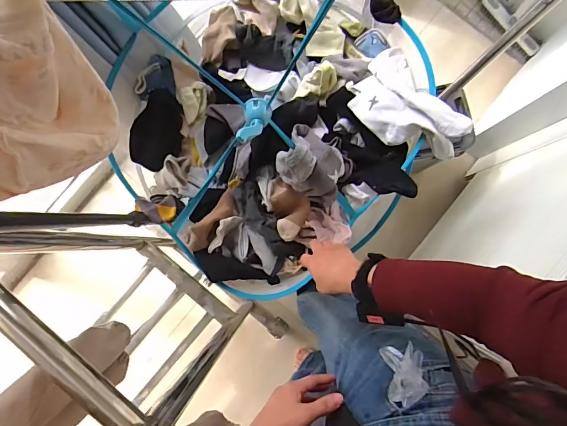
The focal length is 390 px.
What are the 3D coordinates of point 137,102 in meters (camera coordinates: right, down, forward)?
(-0.317, -0.240, 0.851)

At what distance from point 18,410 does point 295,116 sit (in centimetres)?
57.6

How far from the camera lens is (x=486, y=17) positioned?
4.654 feet

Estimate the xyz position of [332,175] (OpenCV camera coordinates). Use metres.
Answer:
(0.078, -0.060, 0.620)

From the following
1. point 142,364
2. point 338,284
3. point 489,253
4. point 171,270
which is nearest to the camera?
point 338,284

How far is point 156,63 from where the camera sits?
2.666 feet

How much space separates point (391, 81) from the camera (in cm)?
70.0

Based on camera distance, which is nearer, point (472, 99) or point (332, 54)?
point (332, 54)

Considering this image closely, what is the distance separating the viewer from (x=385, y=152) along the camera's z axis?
0.736 meters

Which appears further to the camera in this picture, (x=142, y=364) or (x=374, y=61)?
(x=142, y=364)

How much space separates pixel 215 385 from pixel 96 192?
0.804m

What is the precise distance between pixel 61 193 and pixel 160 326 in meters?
0.563

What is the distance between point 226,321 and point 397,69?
0.665 m

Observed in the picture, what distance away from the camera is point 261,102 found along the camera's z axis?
508mm

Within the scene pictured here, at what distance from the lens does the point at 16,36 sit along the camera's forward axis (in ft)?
0.677

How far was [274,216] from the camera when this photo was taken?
746 mm

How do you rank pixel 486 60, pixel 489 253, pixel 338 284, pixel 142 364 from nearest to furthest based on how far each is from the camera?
pixel 338 284 < pixel 486 60 < pixel 489 253 < pixel 142 364

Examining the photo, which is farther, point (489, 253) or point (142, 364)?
point (142, 364)

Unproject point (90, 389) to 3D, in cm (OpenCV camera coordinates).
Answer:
(-18.9, 17.3, 38.4)

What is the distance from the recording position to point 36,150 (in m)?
0.242

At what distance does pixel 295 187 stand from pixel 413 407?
35.8 cm

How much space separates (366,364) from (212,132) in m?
0.511

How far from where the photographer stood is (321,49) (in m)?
0.768
